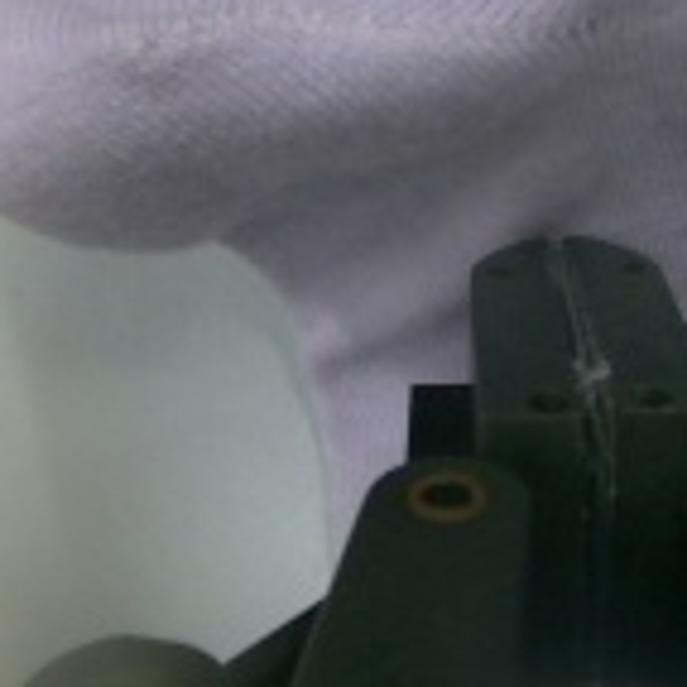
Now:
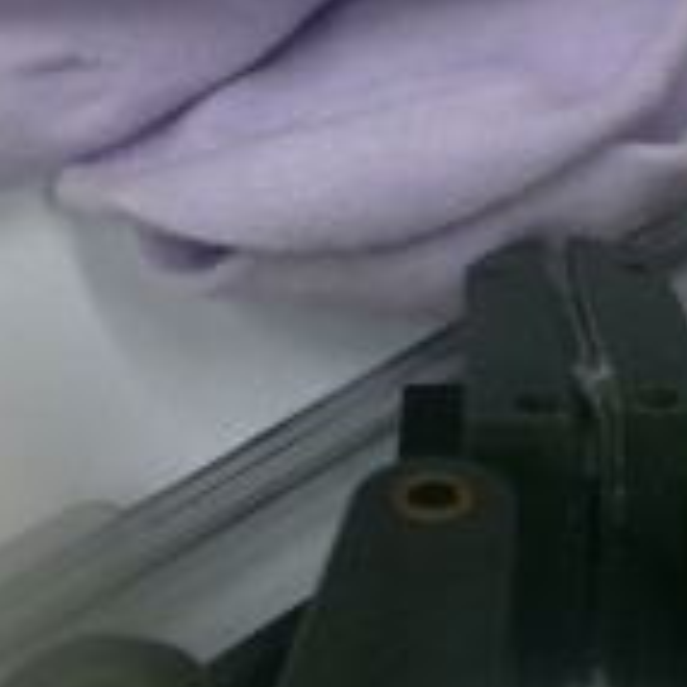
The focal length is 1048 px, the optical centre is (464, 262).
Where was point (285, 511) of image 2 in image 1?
out of view
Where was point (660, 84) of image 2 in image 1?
out of view
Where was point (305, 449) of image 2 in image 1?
out of view
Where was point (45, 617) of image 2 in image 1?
out of view
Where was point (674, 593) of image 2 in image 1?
on the gripper
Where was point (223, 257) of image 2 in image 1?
out of view
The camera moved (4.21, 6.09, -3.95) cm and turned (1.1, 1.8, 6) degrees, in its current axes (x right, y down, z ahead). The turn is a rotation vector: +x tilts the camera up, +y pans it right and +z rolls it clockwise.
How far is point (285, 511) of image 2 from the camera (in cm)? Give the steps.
Match in image 1: out of view, so can't triangulate
Estimated depth ≈ 11.4 cm
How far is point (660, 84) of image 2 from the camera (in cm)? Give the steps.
Match in image 1: out of view, so can't triangulate
Estimated depth ≈ 10.1 cm
